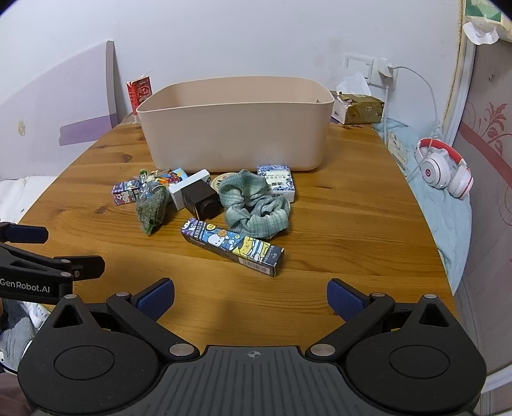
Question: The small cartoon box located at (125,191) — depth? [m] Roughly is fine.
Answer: 0.31 m

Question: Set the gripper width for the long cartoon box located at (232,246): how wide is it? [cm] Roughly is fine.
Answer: 3 cm

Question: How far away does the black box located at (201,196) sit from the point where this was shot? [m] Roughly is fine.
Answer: 0.28 m

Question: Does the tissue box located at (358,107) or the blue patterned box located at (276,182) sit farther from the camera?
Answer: the tissue box

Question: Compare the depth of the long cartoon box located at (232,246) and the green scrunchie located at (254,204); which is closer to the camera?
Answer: the long cartoon box

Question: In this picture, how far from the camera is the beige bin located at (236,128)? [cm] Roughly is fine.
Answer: 29 cm

